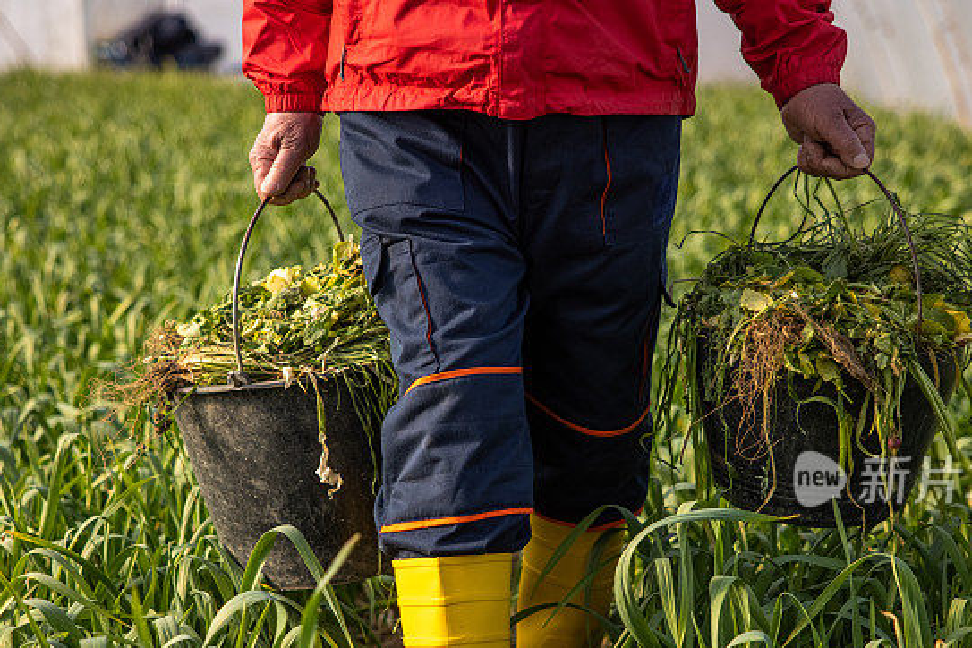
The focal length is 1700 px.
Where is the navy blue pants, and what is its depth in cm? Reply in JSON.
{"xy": [512, 315], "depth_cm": 176.9}
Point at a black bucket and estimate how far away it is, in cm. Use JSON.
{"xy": [283, 464], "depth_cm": 188.3}
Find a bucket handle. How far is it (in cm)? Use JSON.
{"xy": [240, 267], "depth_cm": 177.7}
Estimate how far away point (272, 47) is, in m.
1.853
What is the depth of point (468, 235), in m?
1.742
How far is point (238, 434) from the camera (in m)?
1.879
